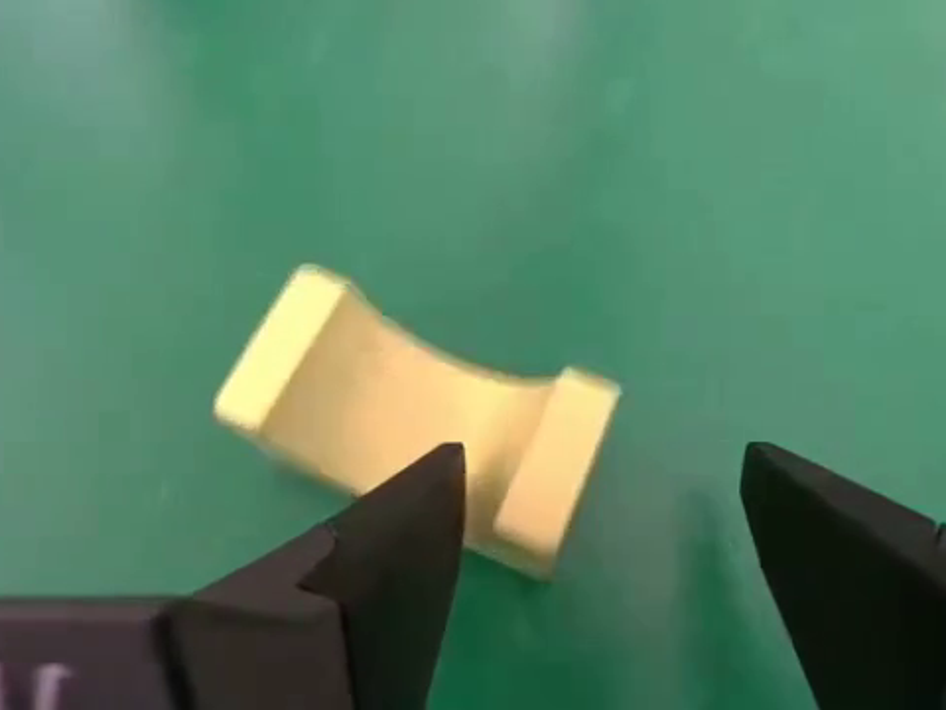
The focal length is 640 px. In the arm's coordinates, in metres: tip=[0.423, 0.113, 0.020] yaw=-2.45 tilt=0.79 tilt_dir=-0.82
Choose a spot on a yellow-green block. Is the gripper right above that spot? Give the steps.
Yellow-green block: pixel (410, 426)
Where the gripper would land: (605, 467)
Offset right in the image ≈ -0.035 m
Offset up in the image ≈ 0.008 m
Image right, in the arm's axes = (cos(yaw), sin(yaw)) = (cos(-2.45), sin(-2.45)) = (-0.770, -0.638)
Image up, in the arm's axes = (-sin(yaw), cos(yaw)) = (0.638, -0.770)
Move = offset right × image right + offset up × image up = -0.035 × (-0.770, -0.638) + 0.008 × (0.638, -0.770) = (0.032, 0.016) m
Goal = tip + move = (0.423, 0.113) + (0.032, 0.016) = (0.455, 0.129) m
Length of the move = √(0.032² + 0.016²) = 0.036 m
Lined up (within 0.02 m)? 0.036 ≥ 0.02, so no
